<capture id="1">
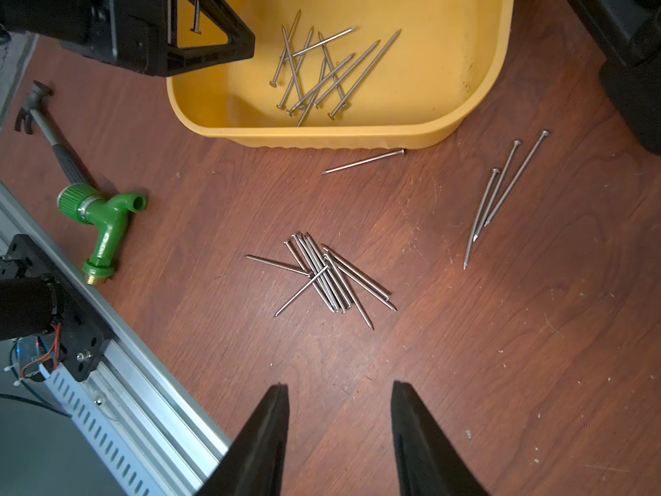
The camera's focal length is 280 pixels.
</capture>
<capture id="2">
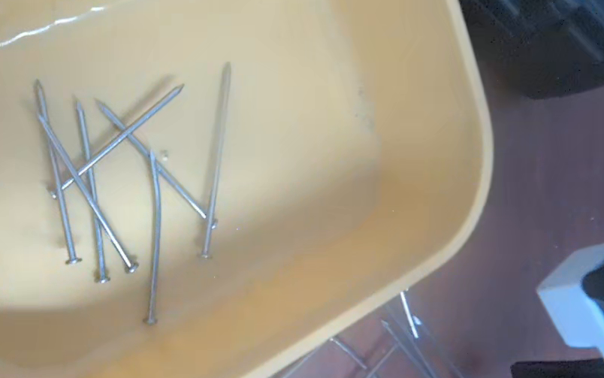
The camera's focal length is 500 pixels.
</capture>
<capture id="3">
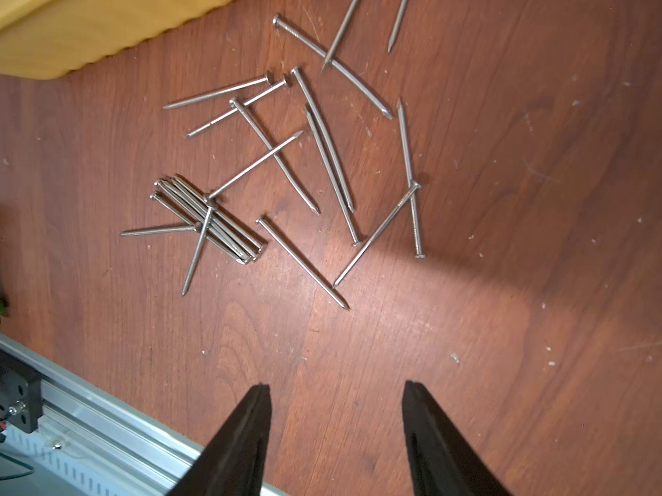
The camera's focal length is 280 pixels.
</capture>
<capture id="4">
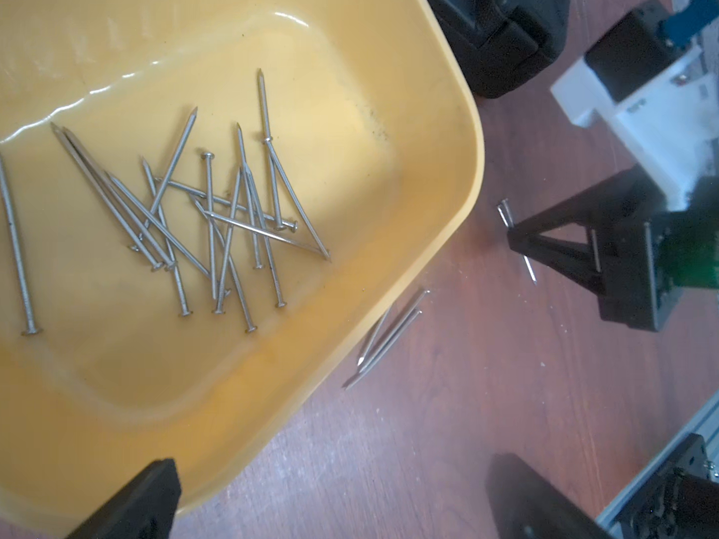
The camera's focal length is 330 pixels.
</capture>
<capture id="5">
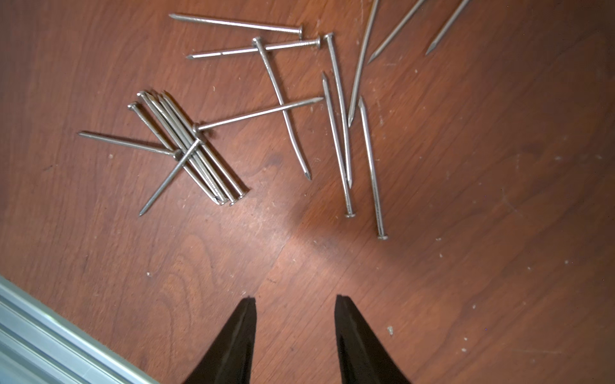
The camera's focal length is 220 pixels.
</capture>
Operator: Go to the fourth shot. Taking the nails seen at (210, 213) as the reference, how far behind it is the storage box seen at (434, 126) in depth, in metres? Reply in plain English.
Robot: The depth gap between the nails seen at (210, 213) and the farther storage box seen at (434, 126) is 0.036 metres.
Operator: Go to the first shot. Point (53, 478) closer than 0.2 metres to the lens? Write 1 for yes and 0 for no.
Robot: 0
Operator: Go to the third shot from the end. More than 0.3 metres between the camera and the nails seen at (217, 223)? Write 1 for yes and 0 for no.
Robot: 0
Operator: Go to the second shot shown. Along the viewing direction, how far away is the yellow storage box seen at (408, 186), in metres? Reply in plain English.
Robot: The z-distance from the camera to the yellow storage box seen at (408, 186) is 0.262 metres.
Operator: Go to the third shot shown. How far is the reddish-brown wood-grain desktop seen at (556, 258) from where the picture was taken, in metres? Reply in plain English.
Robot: The reddish-brown wood-grain desktop seen at (556, 258) is at a depth of 0.129 metres.
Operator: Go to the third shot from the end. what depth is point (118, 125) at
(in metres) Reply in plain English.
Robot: Point (118, 125) sits 0.182 metres from the camera.
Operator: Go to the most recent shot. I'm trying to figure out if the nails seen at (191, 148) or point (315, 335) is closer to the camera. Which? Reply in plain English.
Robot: Looking at the nails seen at (191, 148) and point (315, 335), the camera sits closer to the nails seen at (191, 148).
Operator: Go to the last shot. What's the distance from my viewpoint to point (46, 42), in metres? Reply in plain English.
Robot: The estimated depth of point (46, 42) from the camera is 0.127 metres.
